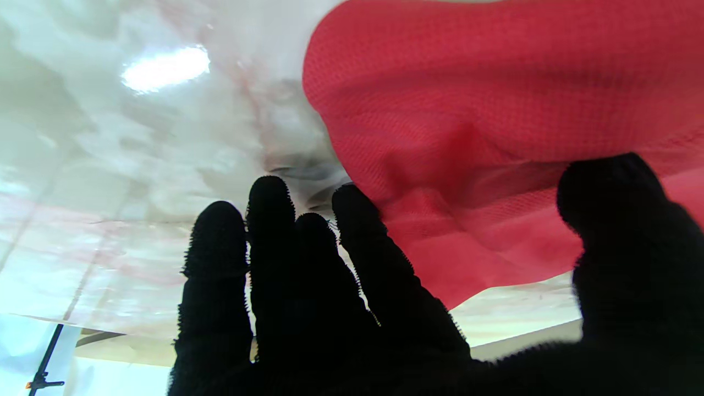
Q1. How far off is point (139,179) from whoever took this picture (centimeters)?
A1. 13.5

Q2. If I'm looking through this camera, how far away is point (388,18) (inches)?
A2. 3.1

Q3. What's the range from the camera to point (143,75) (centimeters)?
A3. 9.3

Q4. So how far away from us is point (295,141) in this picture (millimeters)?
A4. 120

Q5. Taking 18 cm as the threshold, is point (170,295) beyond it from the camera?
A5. yep

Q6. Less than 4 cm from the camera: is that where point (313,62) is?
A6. nope

